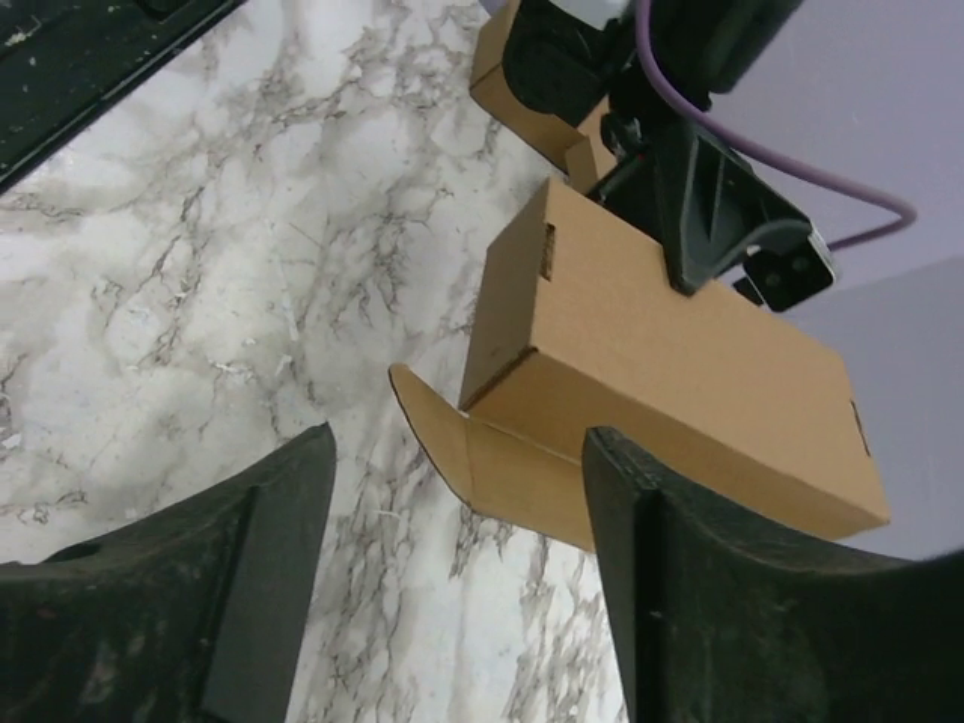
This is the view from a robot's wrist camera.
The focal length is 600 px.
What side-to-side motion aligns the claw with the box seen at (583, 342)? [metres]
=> Right 0.041 metres
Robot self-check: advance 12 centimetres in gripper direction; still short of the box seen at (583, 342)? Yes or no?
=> No
